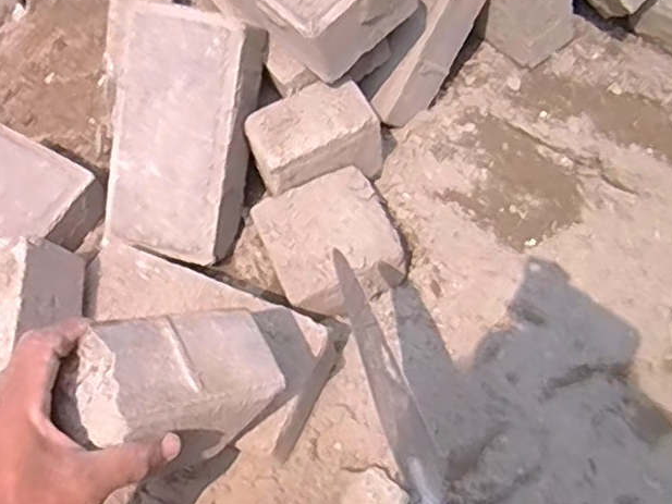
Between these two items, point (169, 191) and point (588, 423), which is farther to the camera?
point (169, 191)

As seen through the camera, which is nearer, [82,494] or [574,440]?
[82,494]

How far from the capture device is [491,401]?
1.783 feet

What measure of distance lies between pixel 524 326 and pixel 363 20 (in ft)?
0.91

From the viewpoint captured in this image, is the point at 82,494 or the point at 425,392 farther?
the point at 425,392

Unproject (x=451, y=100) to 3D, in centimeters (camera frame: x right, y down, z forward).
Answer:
(11.8, -15.4, 71.0)

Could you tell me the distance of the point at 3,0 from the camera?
2.704 ft

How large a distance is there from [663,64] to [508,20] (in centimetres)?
15.9

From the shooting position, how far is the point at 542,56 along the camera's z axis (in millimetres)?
695

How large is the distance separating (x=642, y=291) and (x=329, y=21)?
329 mm

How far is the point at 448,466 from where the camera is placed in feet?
1.73

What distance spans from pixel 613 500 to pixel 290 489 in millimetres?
237

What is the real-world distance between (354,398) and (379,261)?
0.11 meters

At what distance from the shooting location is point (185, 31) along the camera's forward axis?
1.863ft

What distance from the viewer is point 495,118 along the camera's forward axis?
2.246 feet

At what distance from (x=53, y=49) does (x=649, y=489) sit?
739 mm

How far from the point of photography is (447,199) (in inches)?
25.67

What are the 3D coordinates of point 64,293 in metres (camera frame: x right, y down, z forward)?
(-0.204, 0.031, 0.532)

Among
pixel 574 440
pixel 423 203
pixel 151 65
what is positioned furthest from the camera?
pixel 423 203

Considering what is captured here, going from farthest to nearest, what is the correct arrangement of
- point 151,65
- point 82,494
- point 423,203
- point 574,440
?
point 423,203, point 151,65, point 574,440, point 82,494

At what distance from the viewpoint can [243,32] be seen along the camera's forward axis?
56.7cm

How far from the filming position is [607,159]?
2.046 ft

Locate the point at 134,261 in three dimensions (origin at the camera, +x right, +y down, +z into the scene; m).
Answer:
(-0.165, 0.008, 0.577)
